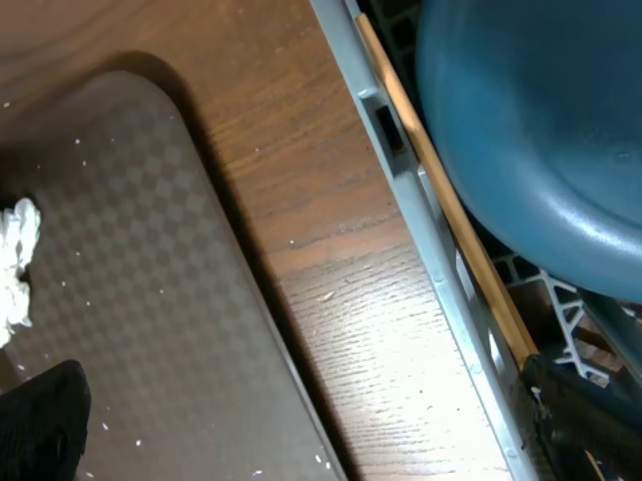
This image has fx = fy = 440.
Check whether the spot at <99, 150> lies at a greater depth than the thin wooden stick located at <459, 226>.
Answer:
Yes
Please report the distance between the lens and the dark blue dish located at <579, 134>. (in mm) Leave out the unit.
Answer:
139
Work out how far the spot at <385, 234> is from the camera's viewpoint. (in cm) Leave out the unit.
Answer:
26.6
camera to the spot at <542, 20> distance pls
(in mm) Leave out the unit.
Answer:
133
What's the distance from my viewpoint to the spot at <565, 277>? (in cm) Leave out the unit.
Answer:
17.1
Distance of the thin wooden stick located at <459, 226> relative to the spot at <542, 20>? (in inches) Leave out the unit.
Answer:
3.1
